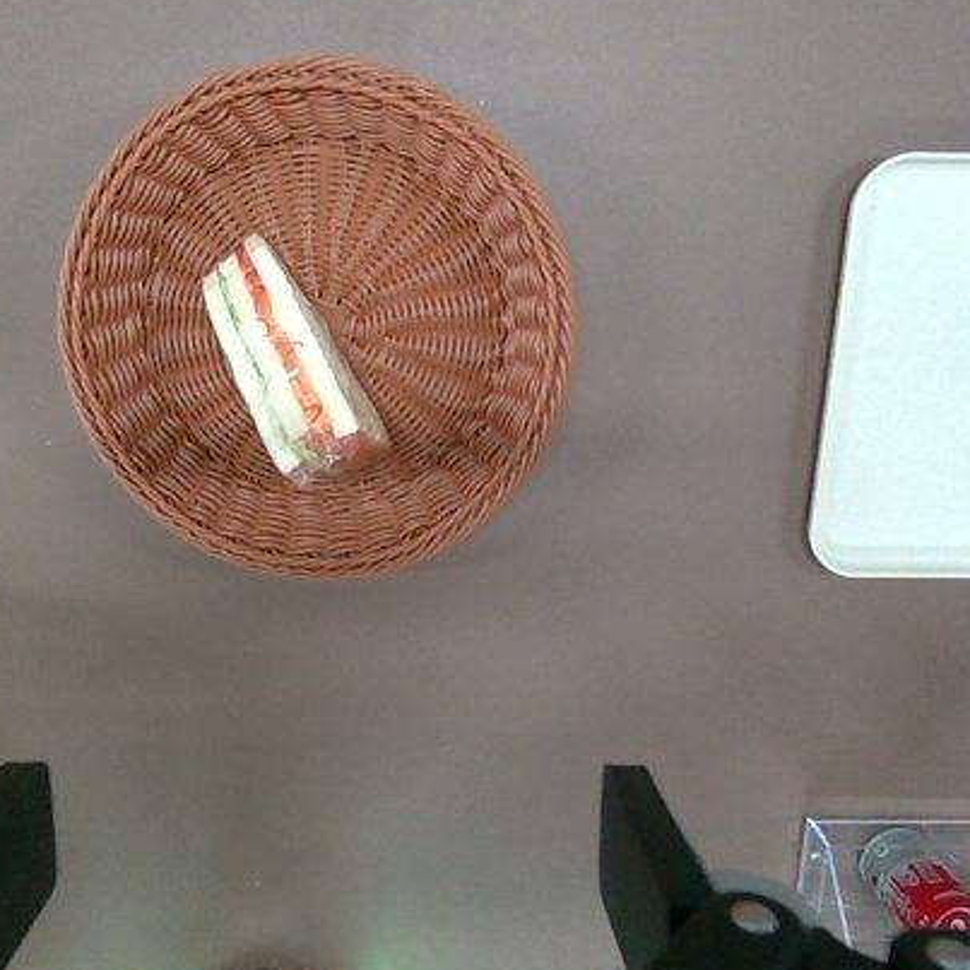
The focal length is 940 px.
> Is the breadth of the reddish-brown wicker basket smaller than 20 cm? (yes/no)
no
